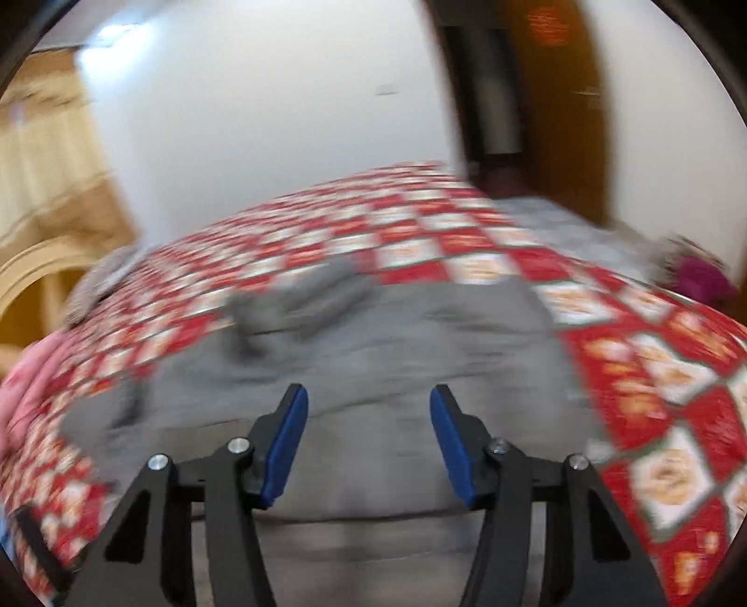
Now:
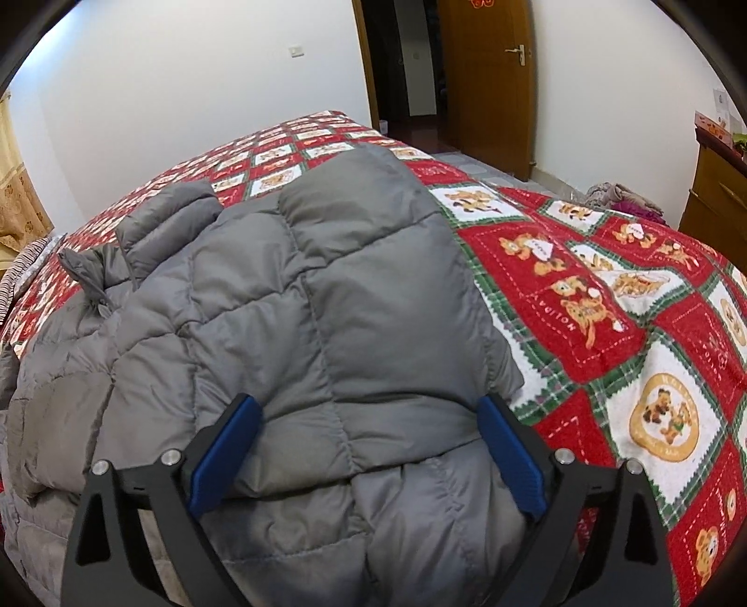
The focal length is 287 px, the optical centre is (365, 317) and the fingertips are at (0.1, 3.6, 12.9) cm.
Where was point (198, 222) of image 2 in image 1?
[355, 298]
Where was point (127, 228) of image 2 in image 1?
[290, 296]
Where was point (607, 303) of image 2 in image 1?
[651, 398]
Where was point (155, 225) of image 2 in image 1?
[315, 296]
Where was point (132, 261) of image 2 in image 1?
[296, 325]
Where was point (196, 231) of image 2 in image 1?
[351, 304]
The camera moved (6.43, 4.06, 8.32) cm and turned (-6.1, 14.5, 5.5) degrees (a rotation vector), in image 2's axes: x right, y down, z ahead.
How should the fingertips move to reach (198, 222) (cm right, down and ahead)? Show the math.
In image 1: (355, 298)
Lens distortion: too large to triangulate
Estimated depth ≈ 23.6 cm
Right of the camera ≈ -16.3 cm
Down from the camera ≈ -9.3 cm
Offset = (right, down, depth) - fingertips = (-16.3, -9.3, 23.6) - (0.1, 3.6, 12.9) = (-16.4, -12.9, 10.7) cm
Would closing now pinch that exact spot? no
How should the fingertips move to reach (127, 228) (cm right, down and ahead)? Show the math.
In image 1: (290, 296)
Lens distortion: too large to triangulate
Estimated depth ≈ 19.4 cm
Right of the camera ≈ -22.8 cm
Down from the camera ≈ -8.6 cm
Offset = (right, down, depth) - fingertips = (-22.8, -8.6, 19.4) - (0.1, 3.6, 12.9) = (-22.9, -12.2, 6.5) cm
Would closing now pinch that exact spot? no
